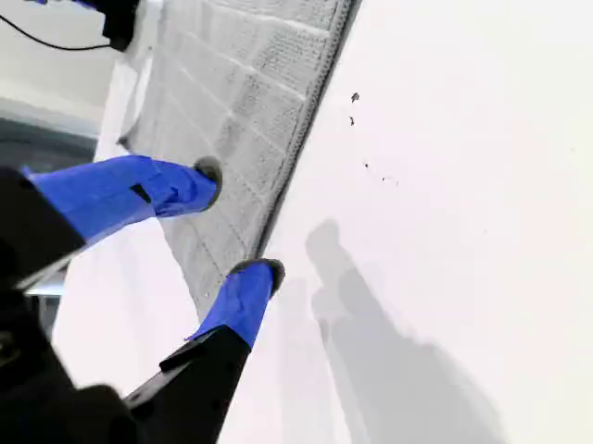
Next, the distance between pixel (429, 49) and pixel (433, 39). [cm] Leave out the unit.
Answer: 0.3
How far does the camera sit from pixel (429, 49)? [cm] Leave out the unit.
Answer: 13.6
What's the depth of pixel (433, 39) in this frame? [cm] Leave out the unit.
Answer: 13.5
